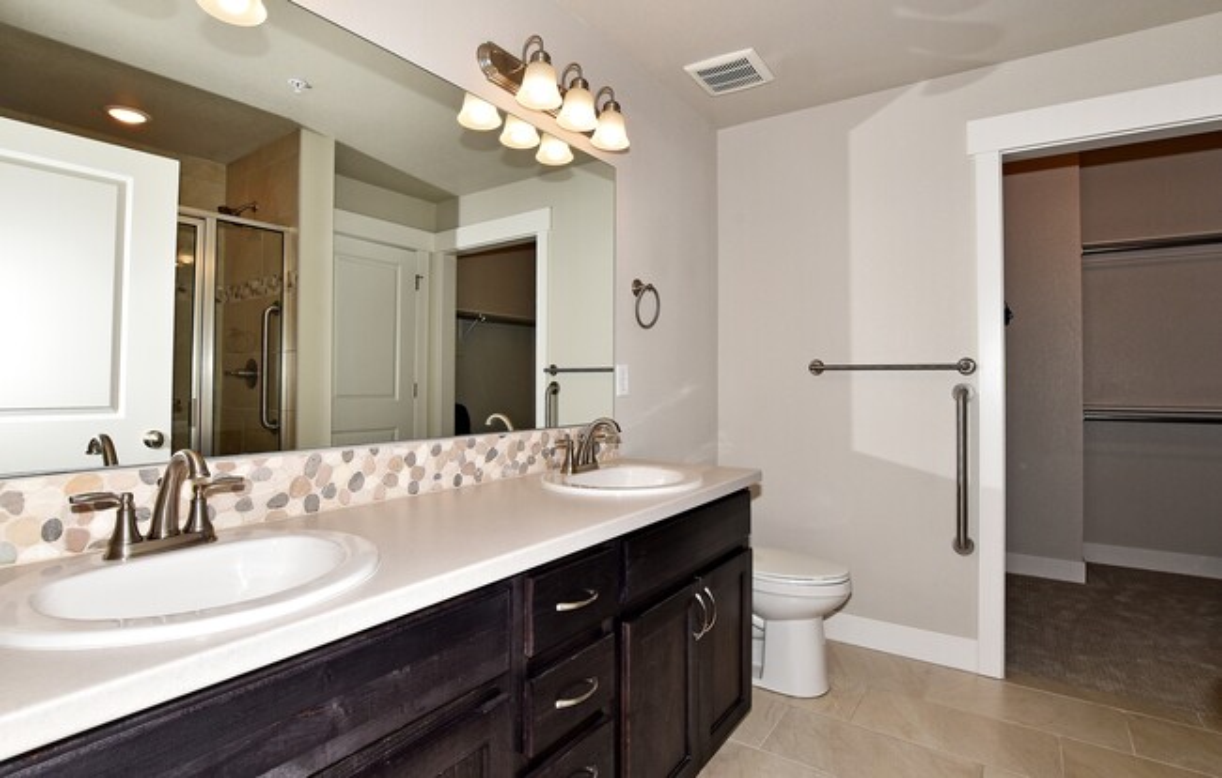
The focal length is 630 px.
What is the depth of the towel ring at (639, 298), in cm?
245.5
